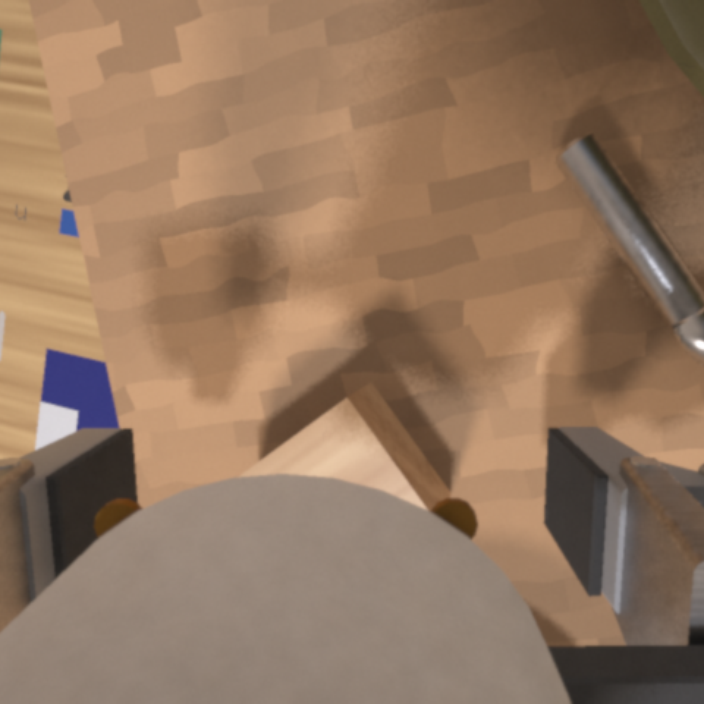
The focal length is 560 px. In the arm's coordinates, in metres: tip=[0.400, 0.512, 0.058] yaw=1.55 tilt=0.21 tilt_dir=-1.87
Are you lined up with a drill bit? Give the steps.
Drill bit: pixel (682, 302)
Where the gripper would land: (353, 463)
Offset right in the image ≈ 0.079 m
Offset up in the image ≈ 0.040 m
Image right, in the arm's axes = (cos(yaw), sin(yaw)) = (cos(1.55), sin(1.55)) = (0.021, 1.000)
Image up, in the arm's axes = (-sin(yaw), cos(yaw)) = (-1.000, 0.021)
Move = offset right × image right + offset up × image up = 0.079 × (0.021, 1.000) + 0.040 × (-1.000, 0.021) = (-0.038, 0.080) m
Goal = tip + move = (0.400, 0.512) + (-0.038, 0.080) = (0.362, 0.592) m
Distance to move = √((-0.038)² + 0.080²) = 0.089 m
Lined up (within 0.02 m)? 0.089 ≥ 0.02, so no
